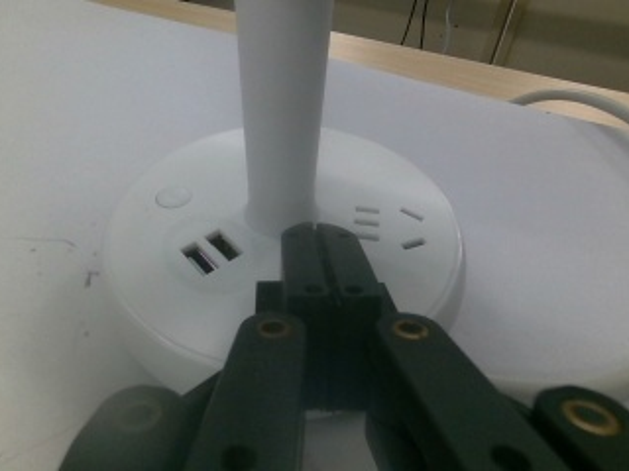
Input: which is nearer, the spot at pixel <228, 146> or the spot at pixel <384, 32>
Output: The spot at pixel <228, 146>.
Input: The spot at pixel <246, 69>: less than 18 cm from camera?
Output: Yep.
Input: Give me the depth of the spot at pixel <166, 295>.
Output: 11.2 cm.
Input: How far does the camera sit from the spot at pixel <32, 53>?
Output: 29.4 cm.
